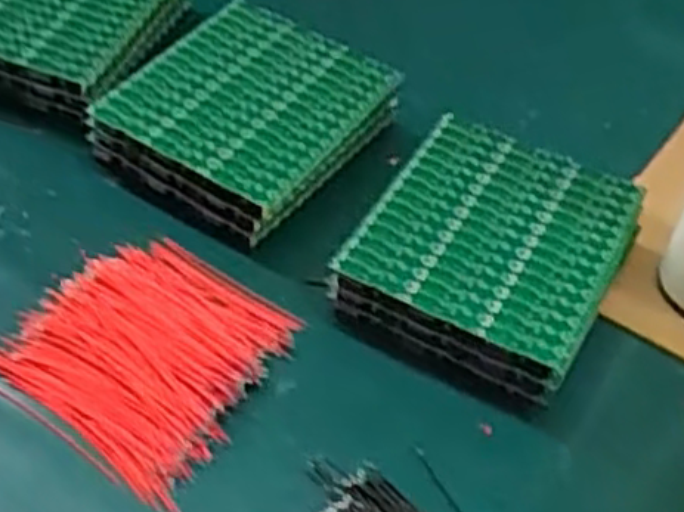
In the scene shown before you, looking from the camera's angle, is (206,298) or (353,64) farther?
(353,64)

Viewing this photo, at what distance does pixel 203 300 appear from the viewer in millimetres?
518

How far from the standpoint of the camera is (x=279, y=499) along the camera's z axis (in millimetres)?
454

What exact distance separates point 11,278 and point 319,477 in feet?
0.628

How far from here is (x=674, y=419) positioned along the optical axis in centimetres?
56.8

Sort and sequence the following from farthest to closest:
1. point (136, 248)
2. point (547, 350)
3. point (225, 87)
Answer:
point (225, 87)
point (136, 248)
point (547, 350)

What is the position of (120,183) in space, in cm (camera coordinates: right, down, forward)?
(-12.8, -4.2, 58.5)

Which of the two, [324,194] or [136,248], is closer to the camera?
[136,248]

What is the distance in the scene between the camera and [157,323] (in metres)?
0.497

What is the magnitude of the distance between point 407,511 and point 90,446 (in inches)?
5.73

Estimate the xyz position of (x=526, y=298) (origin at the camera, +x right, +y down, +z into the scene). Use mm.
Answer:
(91, 21, 503)

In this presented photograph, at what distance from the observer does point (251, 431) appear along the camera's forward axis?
0.477 metres

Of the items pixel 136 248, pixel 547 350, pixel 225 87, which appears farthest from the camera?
pixel 225 87

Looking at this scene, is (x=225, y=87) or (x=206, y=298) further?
(x=225, y=87)

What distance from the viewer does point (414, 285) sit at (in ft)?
1.654

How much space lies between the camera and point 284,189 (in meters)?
0.543

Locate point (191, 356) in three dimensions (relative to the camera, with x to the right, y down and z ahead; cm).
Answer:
(-7.2, 4.8, 48.7)

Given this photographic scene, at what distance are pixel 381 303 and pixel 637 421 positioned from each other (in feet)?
0.592

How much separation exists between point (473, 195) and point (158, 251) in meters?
0.172

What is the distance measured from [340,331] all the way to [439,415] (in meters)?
0.072

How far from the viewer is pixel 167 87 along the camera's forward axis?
1.932 ft

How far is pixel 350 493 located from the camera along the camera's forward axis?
45.4 centimetres

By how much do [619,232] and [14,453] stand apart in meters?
0.323
